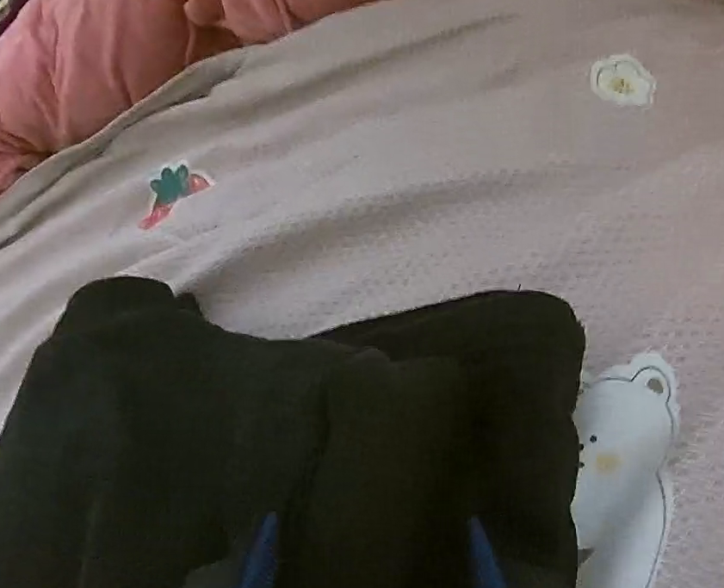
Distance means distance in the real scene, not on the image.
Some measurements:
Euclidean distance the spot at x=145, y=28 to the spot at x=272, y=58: 0.128 metres
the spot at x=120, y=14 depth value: 0.365 metres
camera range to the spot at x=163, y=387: 0.162 metres
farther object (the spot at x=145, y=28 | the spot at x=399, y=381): The spot at x=145, y=28
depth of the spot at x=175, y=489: 0.134 metres
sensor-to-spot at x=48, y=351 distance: 0.196 metres
